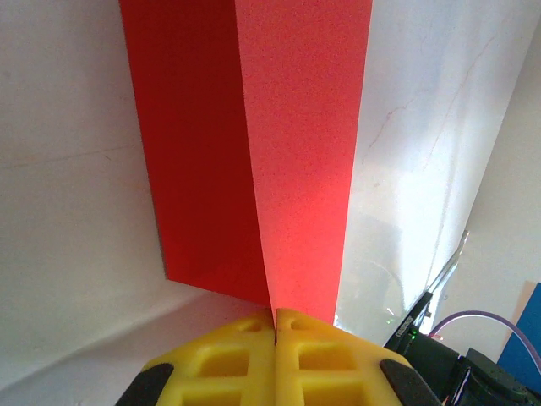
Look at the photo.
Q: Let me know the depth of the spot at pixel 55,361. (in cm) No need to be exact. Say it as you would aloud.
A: eight centimetres
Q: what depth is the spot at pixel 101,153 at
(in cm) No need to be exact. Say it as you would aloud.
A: seven centimetres
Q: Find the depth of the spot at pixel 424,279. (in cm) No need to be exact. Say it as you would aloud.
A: forty-three centimetres
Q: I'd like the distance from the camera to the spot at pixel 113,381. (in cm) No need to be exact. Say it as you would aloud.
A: nine centimetres
